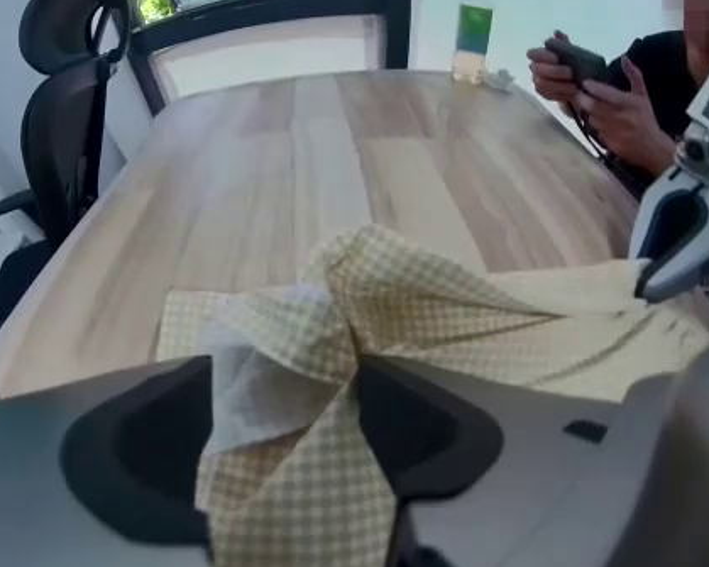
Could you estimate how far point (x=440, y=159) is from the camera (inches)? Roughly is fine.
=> 10 in
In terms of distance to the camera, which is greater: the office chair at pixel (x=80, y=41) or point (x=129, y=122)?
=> Point (x=129, y=122)
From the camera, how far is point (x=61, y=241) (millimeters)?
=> 212 mm
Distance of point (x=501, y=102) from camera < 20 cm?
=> Nope
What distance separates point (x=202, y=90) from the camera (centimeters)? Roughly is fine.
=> 66 cm
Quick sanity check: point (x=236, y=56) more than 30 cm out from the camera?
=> Yep
